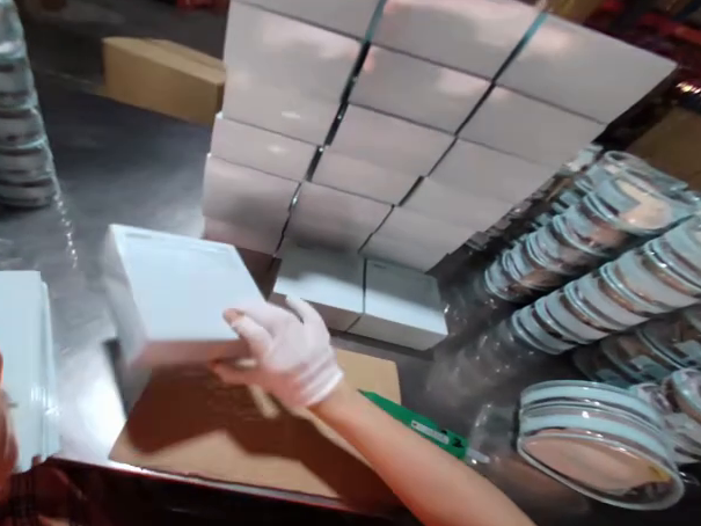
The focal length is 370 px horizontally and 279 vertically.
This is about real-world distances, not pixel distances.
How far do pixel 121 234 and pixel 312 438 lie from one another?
0.364 metres

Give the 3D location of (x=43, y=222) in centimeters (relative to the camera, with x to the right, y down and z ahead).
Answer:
(-54.5, -10.1, 60.0)

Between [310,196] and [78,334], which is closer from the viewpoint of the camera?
[78,334]

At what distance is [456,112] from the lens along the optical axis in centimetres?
49.2

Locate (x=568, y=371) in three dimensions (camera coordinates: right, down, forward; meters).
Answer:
(0.415, 0.283, 0.760)

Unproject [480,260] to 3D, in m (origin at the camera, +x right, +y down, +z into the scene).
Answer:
(0.319, 0.002, 1.036)

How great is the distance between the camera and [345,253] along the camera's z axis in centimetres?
66.9

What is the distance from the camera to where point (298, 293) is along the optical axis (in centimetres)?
53.0

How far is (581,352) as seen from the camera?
75.5cm

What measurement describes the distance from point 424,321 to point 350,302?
0.392ft

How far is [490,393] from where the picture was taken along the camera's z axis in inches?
31.83

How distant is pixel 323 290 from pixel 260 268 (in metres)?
0.195

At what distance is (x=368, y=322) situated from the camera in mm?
556

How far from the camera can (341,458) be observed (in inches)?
15.57

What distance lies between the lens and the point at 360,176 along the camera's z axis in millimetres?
557

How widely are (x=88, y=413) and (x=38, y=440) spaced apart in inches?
2.67

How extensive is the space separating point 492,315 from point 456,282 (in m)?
0.173

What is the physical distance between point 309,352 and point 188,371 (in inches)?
7.87

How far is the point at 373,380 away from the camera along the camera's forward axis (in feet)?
1.681
